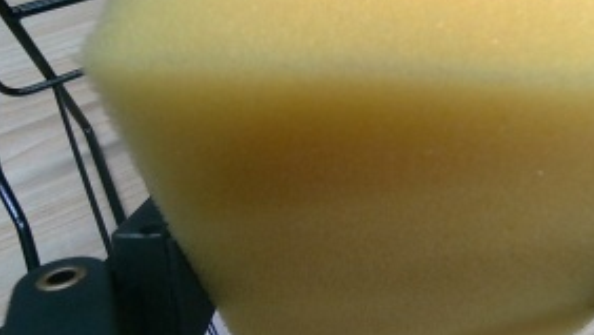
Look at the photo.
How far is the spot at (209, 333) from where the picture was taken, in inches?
6.6 in
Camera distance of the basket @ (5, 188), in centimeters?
14.2 cm
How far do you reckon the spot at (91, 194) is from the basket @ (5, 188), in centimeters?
5.8 cm
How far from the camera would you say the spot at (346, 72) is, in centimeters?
3.6 cm
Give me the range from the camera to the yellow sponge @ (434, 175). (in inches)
1.8 in
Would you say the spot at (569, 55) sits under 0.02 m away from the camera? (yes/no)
No
